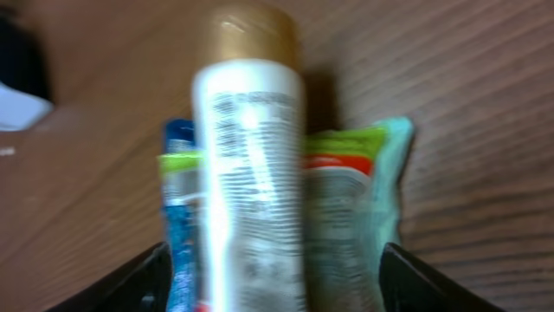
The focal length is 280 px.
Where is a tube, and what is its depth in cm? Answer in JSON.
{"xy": [247, 87], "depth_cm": 11.4}
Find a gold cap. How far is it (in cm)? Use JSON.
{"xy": [251, 33], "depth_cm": 11.9}
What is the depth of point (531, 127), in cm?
13.2
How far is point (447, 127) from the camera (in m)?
0.147
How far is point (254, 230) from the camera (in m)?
0.112
